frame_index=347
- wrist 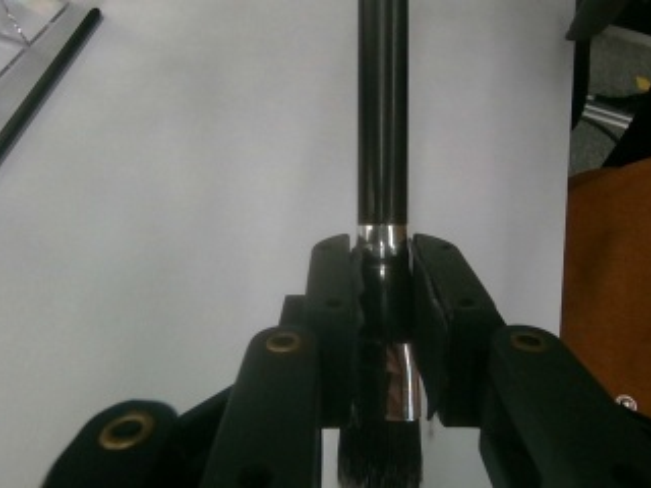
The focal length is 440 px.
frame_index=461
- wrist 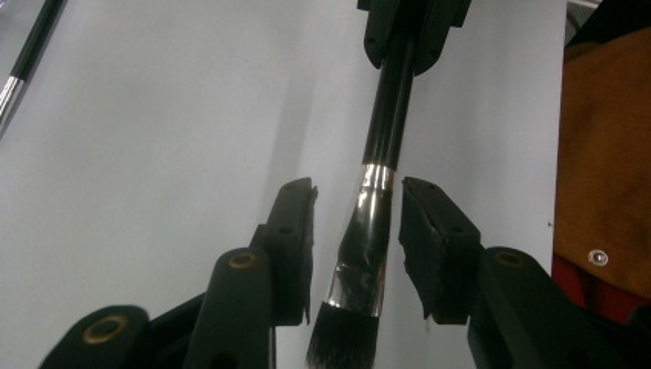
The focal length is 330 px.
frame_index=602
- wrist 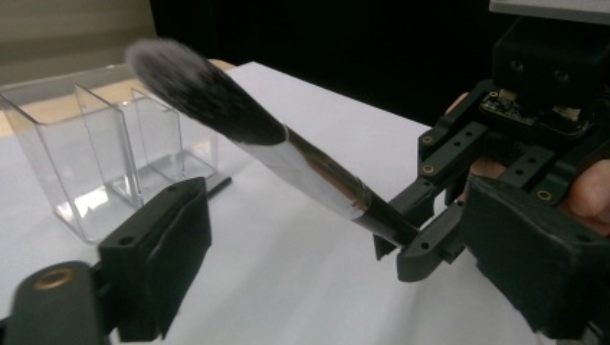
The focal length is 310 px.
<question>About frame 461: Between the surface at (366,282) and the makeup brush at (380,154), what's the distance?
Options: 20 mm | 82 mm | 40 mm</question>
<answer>40 mm</answer>
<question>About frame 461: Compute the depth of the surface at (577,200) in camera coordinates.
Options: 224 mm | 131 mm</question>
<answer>224 mm</answer>
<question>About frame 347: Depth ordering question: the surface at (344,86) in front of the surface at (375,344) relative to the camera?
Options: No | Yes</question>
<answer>No</answer>
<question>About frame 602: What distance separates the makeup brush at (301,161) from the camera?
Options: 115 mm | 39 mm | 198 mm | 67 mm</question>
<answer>67 mm</answer>
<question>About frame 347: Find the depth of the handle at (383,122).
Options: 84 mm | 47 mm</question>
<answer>84 mm</answer>
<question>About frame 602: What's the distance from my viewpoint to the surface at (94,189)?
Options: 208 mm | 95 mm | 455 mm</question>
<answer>208 mm</answer>
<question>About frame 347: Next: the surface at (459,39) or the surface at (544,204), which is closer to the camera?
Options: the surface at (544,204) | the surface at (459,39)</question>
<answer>the surface at (544,204)</answer>
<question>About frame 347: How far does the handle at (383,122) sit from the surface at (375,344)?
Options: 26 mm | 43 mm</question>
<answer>43 mm</answer>
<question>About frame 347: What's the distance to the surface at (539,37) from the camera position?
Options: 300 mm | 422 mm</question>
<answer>300 mm</answer>
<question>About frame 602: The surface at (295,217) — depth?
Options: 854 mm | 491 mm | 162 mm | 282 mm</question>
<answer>282 mm</answer>
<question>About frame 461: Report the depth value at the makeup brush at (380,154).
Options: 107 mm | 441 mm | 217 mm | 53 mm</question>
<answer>107 mm</answer>
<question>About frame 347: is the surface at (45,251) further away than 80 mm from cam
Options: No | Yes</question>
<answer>Yes</answer>
